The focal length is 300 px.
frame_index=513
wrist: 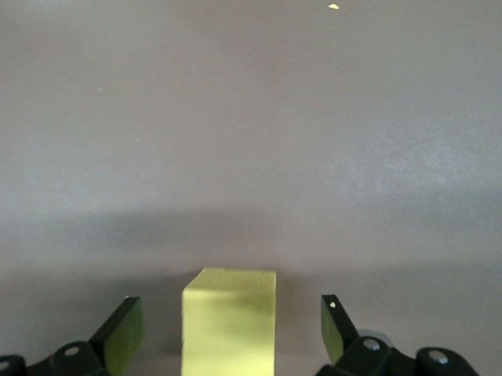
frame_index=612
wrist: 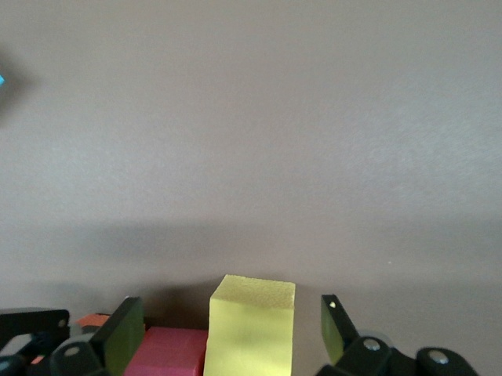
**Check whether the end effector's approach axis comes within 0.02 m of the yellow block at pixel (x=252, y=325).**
No

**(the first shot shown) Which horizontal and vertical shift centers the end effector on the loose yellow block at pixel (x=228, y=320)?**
Left by 0.004 m / down by 0.027 m

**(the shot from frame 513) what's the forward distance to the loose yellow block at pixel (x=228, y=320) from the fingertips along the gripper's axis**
0.025 m

